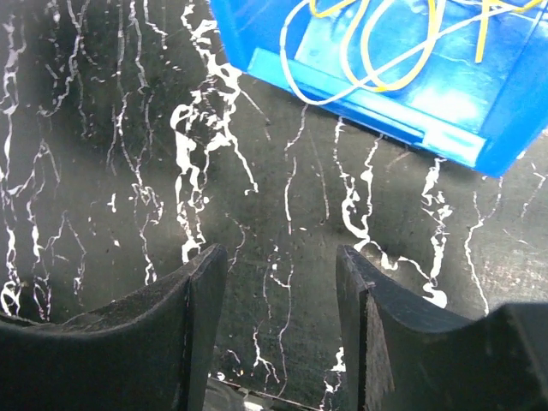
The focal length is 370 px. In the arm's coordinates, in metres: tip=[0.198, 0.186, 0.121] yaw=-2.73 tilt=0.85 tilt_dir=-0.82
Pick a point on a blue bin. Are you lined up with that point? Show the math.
Blue bin: at (473, 110)
Going straight down, the gripper lands at: (341, 221)
Offset right in the image ≈ 0.079 m
Offset up in the image ≈ 0.069 m
Image right, in the arm's axes = (cos(yaw), sin(yaw)) = (cos(-2.73), sin(-2.73)) = (-0.916, -0.400)
Image up, in the arm's axes = (-sin(yaw), cos(yaw)) = (0.400, -0.916)
Move = offset right · image right + offset up · image up = 0.079 · (-0.916, -0.400) + 0.069 · (0.400, -0.916) = (-0.045, -0.095) m
Goal = tip + move = (0.198, 0.186) + (-0.045, -0.095) = (0.153, 0.091) m
Distance to move = √((-0.045)² + (-0.095)²) = 0.105 m
Lined up (within 0.02 m)? 0.105 ≥ 0.02, so no
